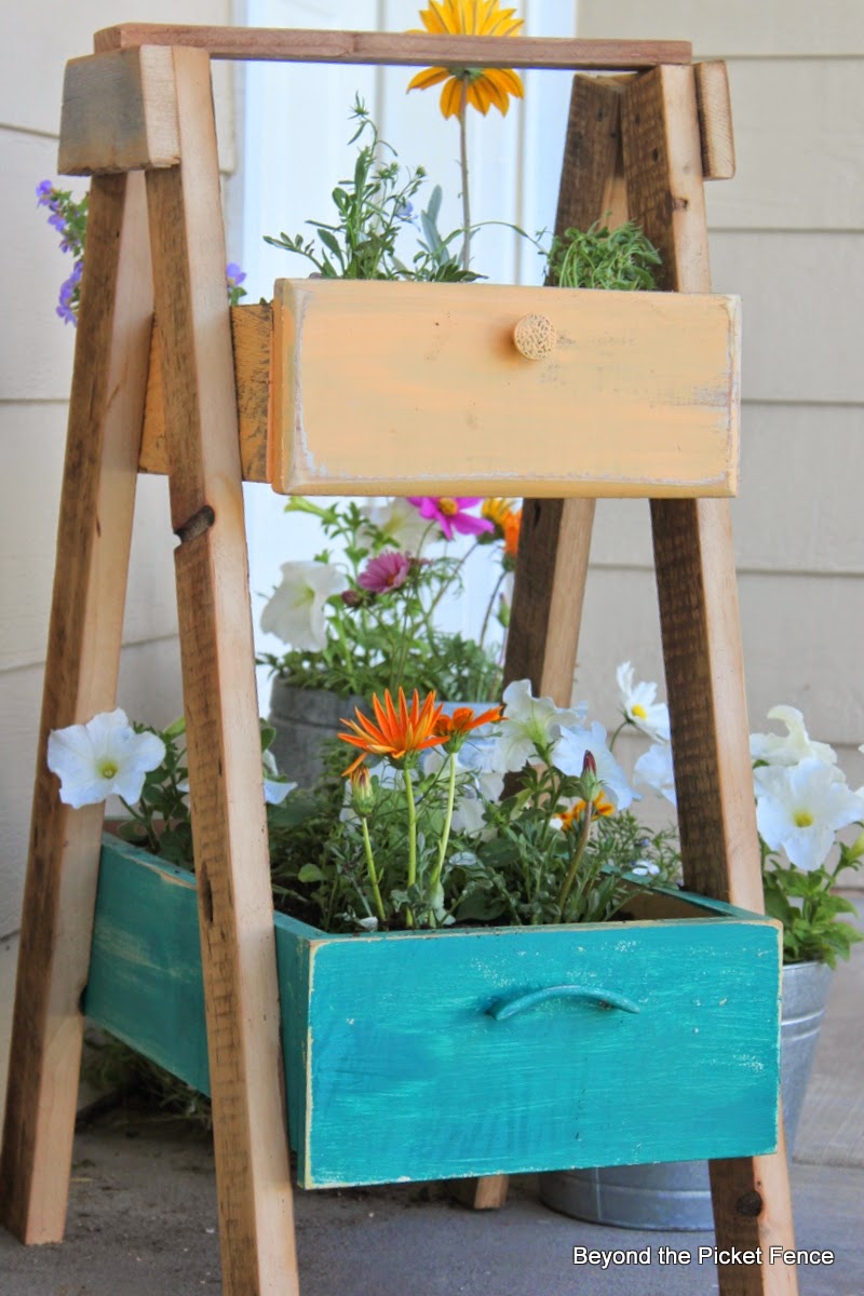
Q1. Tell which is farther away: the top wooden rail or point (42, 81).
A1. Point (42, 81).

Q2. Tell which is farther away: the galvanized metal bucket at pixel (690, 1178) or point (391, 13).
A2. Point (391, 13).

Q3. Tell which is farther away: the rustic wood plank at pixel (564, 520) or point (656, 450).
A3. The rustic wood plank at pixel (564, 520).

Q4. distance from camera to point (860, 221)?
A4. 9.2 ft.

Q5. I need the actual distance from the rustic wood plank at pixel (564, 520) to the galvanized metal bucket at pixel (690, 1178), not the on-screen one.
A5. 1.8 ft.

